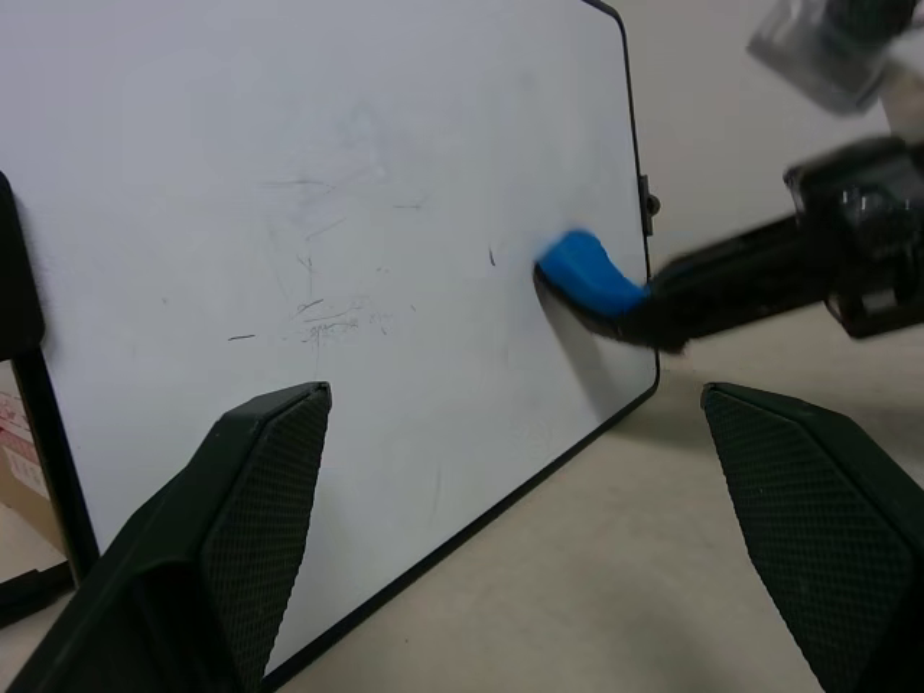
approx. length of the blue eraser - 1.5 in.
